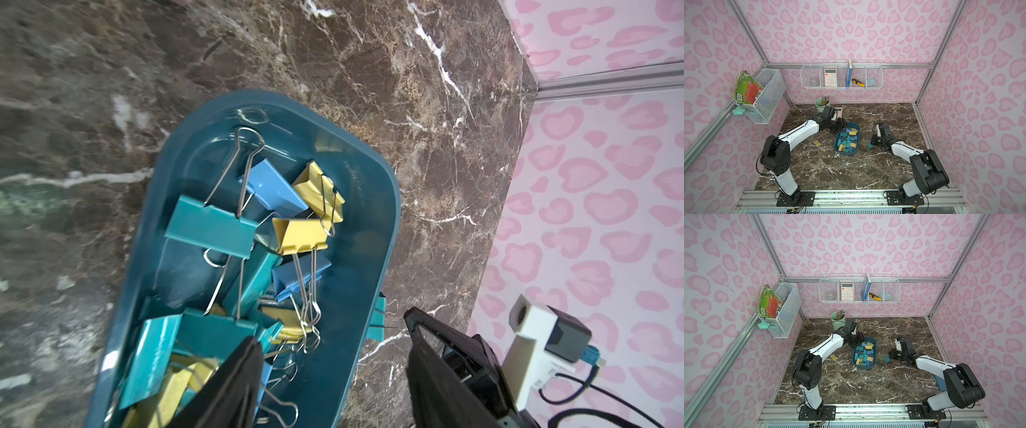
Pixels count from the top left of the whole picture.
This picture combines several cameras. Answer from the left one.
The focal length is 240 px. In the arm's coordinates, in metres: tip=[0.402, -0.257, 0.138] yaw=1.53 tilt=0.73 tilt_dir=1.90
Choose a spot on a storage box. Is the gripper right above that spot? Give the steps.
Storage box: pixel (392, 206)
Spot straight below the gripper: (241, 262)
Error right in the image ≈ 0.103 m
Error up in the image ≈ 0.032 m
Image right, in the arm's axes = (cos(yaw), sin(yaw)) = (cos(1.53), sin(1.53)) = (0.041, 0.999)
Image up, in the arm's axes = (-sin(yaw), cos(yaw)) = (-0.999, 0.041)
Move = error right · image right + error up · image up = 0.103 · (0.041, 0.999) + 0.032 · (-0.999, 0.041) = (-0.028, 0.104) m
Target = tip + move = (0.402, -0.257) + (-0.028, 0.104) = (0.374, -0.153) m
Length of the move = √((-0.028)² + 0.104²) = 0.108 m
Lined up (within 0.02 m)? 0.108 ≥ 0.02, so no
